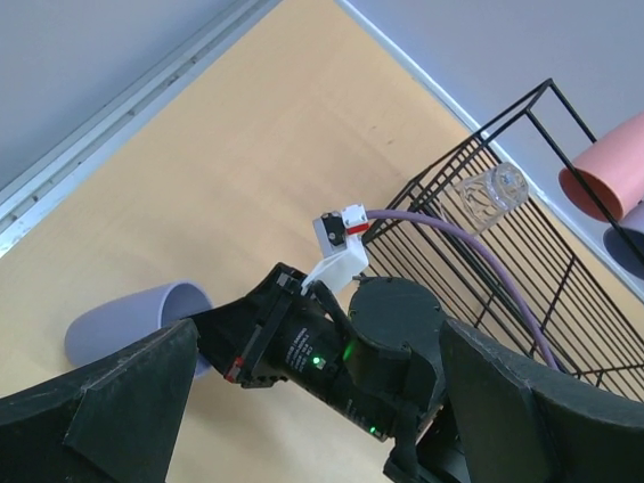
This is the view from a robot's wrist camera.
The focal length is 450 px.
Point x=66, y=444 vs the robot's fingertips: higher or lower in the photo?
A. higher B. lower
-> B.
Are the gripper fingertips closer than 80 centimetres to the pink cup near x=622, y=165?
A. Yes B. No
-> A.
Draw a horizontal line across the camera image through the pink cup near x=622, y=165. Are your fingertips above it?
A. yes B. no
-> B.
